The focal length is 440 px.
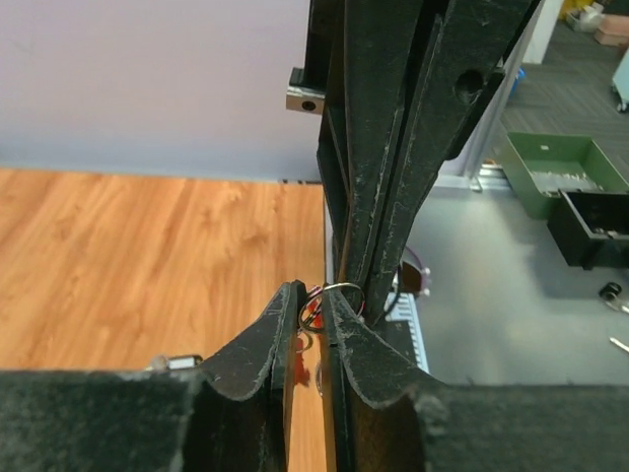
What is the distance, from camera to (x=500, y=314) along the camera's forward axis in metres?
0.640

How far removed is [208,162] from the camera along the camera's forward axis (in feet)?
2.933

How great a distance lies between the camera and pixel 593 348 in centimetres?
60.6

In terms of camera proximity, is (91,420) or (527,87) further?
(527,87)

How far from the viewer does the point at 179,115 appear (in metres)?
0.824

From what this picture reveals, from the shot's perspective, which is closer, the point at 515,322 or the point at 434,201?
the point at 515,322

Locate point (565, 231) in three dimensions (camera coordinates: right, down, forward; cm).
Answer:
(41.8, -0.7, 72.9)

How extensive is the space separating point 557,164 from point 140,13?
2.806 feet

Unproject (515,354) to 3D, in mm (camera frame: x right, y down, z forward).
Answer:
(272, 161, 590)

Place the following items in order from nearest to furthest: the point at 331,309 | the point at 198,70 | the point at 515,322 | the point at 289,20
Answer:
1. the point at 331,309
2. the point at 515,322
3. the point at 289,20
4. the point at 198,70

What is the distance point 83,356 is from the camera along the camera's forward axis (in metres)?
0.547

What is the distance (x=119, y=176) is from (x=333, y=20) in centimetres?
78.3

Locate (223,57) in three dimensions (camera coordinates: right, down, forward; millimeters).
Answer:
(-156, -305, 750)

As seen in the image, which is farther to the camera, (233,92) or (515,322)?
(233,92)

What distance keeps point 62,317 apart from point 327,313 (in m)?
0.593

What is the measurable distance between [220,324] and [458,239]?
42.4 cm

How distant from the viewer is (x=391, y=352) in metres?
0.089

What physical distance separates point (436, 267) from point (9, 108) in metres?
0.829

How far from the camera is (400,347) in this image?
58.4 centimetres

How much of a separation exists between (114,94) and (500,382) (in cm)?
78.8

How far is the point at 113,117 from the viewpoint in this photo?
32.54 inches

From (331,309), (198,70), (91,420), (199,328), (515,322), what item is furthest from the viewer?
(198,70)

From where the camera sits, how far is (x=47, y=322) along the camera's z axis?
1.900 feet
